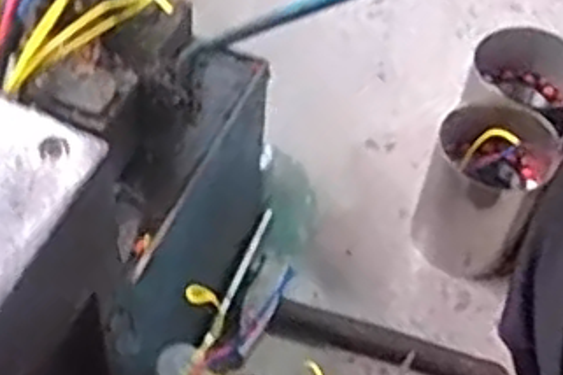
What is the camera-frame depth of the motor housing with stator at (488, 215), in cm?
107.9
